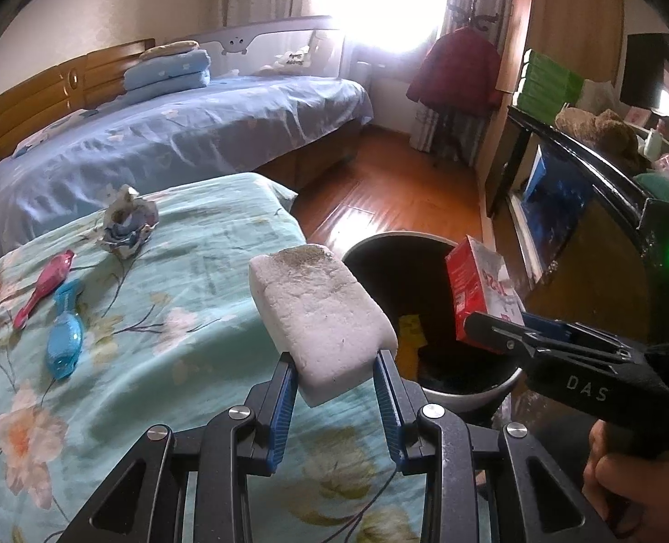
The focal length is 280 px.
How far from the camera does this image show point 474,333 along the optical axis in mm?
151

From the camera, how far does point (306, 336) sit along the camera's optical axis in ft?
0.36

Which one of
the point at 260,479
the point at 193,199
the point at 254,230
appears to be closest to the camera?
the point at 260,479

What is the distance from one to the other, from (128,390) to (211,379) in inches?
2.22

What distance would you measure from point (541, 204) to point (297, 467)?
0.87 metres

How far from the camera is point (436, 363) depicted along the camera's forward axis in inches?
12.27

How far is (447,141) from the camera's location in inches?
77.46

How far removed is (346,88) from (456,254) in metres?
1.37

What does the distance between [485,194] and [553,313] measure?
3.371ft

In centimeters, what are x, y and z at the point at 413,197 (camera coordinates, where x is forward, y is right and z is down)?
(140.8, 41.0, -39.3)

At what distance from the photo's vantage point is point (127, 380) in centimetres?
12.8

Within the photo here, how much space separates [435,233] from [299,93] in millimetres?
809

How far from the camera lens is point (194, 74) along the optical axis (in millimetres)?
1164

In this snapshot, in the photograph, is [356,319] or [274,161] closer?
[356,319]

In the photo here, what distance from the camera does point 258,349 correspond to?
0.16 metres

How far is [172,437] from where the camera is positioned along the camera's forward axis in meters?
0.06

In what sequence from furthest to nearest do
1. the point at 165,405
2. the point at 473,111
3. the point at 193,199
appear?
the point at 473,111
the point at 193,199
the point at 165,405

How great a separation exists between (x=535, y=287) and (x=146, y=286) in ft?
2.16

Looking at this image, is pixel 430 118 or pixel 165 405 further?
pixel 430 118

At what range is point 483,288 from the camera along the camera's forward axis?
6.74 inches

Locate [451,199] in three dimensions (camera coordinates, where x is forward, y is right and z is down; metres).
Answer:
(1.471, 0.658, -0.415)

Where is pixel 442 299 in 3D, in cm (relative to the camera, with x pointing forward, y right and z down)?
(33.3, 13.4, 3.3)

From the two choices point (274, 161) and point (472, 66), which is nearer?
point (274, 161)
